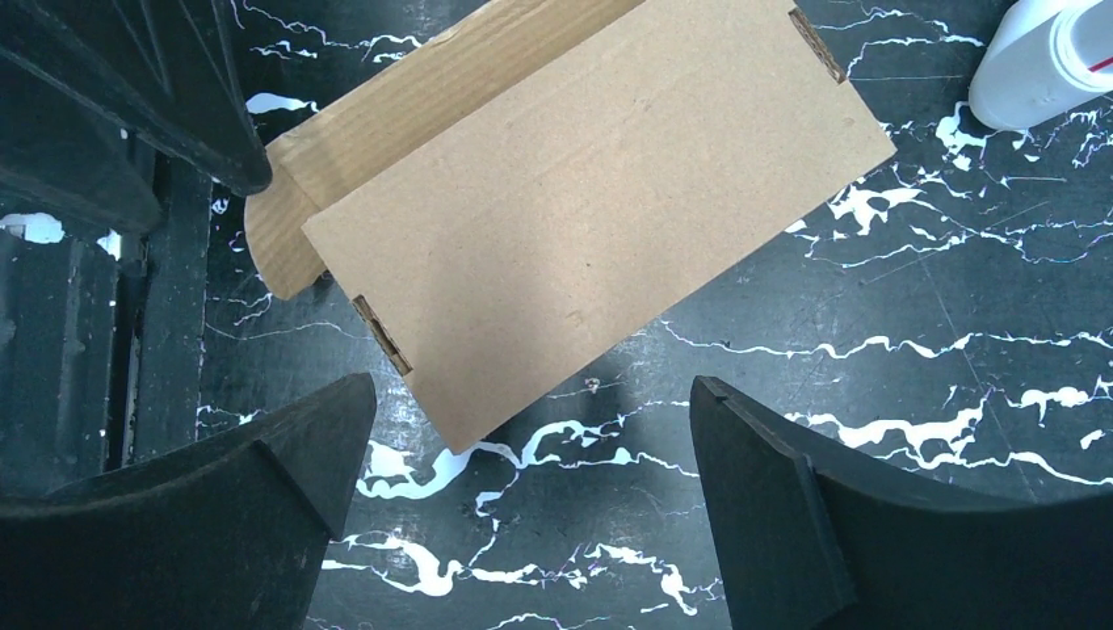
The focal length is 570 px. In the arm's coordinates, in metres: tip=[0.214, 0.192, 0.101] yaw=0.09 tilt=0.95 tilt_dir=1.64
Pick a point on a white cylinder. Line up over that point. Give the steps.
White cylinder: at (1037, 79)
Spot straight below the gripper: (528, 383)
Error right in the image: about 0.184 m
Error up in the image: about 0.109 m
Image right, in the arm's axes = (cos(yaw), sin(yaw)) = (cos(0.09), sin(0.09)) = (0.996, 0.090)
Image up, in the arm's axes = (-sin(yaw), cos(yaw)) = (-0.090, 0.996)
Move = error right * image right + error up * image up = 0.184 * (0.996, 0.090) + 0.109 * (-0.090, 0.996) = (0.173, 0.125) m
Target = tip + move = (0.214, 0.192) + (0.173, 0.125) = (0.387, 0.317) m
Distance to move = sqrt(0.173^2 + 0.125^2) = 0.213 m
Already lined up (within 0.02 m)? 0.213 >= 0.02, so no
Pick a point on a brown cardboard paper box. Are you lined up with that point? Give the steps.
Brown cardboard paper box: at (566, 163)
Spot straight below the gripper: (528, 383)
Error right in the image: about 0.013 m
Error up in the image: about 0.072 m
Image right, in the arm's axes = (cos(yaw), sin(yaw)) = (cos(0.09), sin(0.09)) = (0.996, 0.090)
Image up, in the arm's axes = (-sin(yaw), cos(yaw)) = (-0.090, 0.996)
Move = error right * image right + error up * image up = 0.013 * (0.996, 0.090) + 0.072 * (-0.090, 0.996) = (0.006, 0.073) m
Target = tip + move = (0.214, 0.192) + (0.006, 0.073) = (0.220, 0.265) m
Distance to move = sqrt(0.006^2 + 0.073^2) = 0.073 m
Lined up (within 0.02 m)? 0.073 >= 0.02, so no
